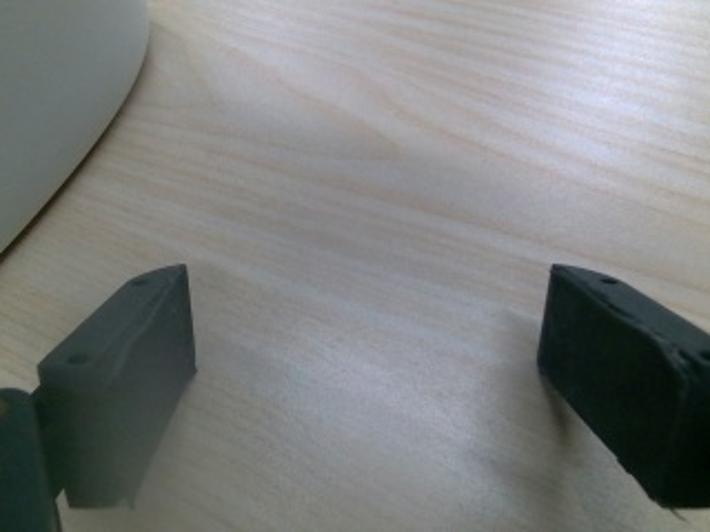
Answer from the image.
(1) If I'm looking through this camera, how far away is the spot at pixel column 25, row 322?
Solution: 12.4 centimetres
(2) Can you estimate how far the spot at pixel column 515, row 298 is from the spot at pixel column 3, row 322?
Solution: 13.6 centimetres
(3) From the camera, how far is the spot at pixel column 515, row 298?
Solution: 12.5 centimetres
